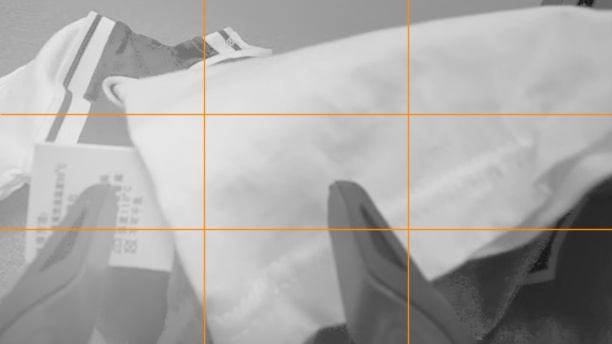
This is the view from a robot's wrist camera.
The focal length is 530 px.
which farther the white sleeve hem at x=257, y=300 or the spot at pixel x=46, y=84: spot at pixel x=46, y=84
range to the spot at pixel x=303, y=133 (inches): 4.3
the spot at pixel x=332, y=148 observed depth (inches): 4.4
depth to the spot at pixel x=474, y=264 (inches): 5.0
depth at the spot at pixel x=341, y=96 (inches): 4.4
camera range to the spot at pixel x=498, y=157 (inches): 4.6
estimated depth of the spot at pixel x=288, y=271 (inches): 4.3
